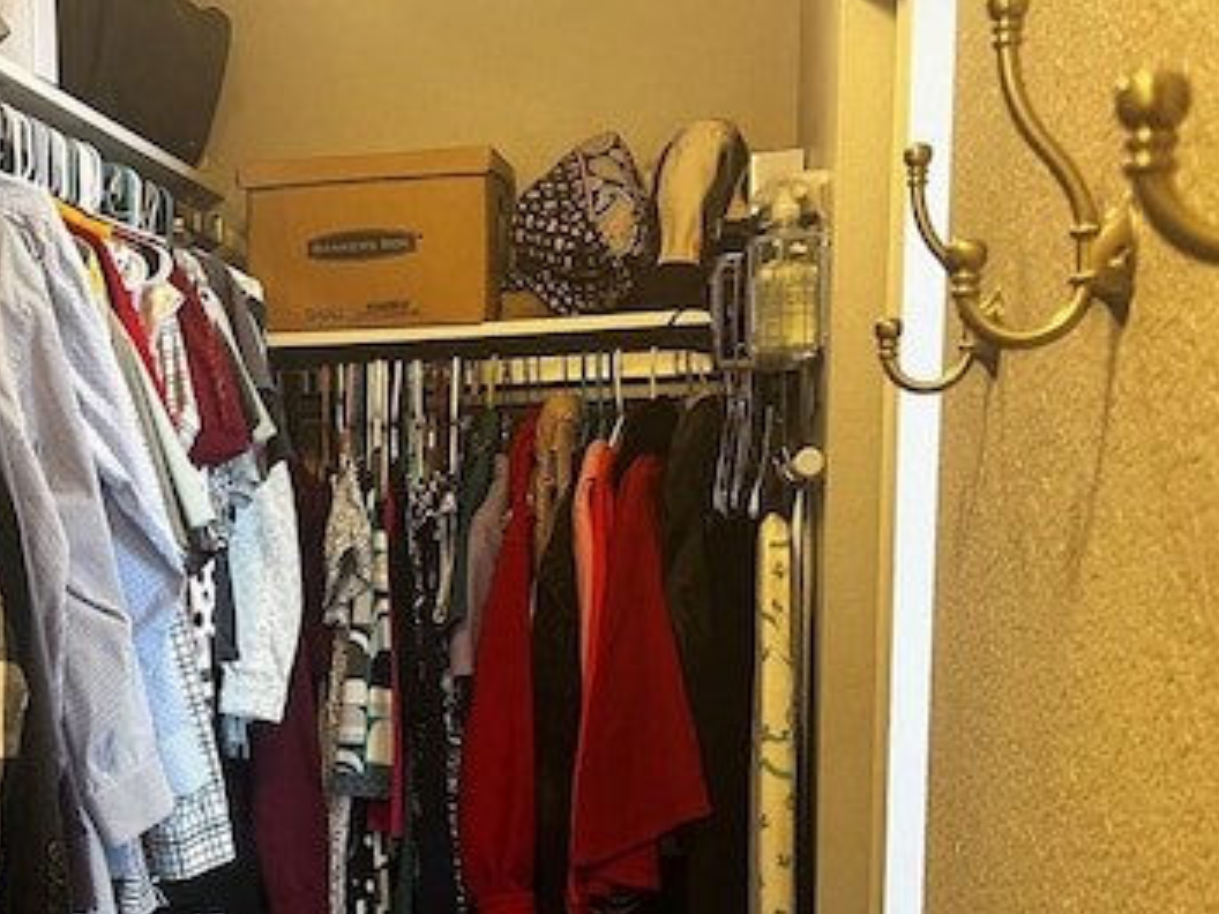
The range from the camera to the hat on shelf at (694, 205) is 3.15 m.
